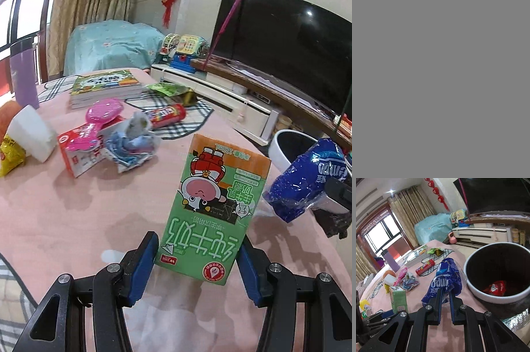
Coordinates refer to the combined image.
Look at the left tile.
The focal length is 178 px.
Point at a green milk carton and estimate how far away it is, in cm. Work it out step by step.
Pixel: (217, 207)
Edges: (174, 198), (249, 222)
Span in the image = √((249 − 174)² + (222 − 198)²) = 79 px
Real span ≈ 4.3 cm
Depth = focal length × real span ÷ span in the image = 178 × 4.3 ÷ 79 = 9.7 cm
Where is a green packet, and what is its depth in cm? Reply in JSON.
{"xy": [171, 89], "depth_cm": 33.2}
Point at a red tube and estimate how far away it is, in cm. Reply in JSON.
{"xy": [168, 114], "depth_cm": 25.8}
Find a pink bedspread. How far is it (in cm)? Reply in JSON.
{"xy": [58, 207], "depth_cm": 14.6}
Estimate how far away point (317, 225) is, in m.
0.194
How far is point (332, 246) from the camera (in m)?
0.177
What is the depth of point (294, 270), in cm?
14.9
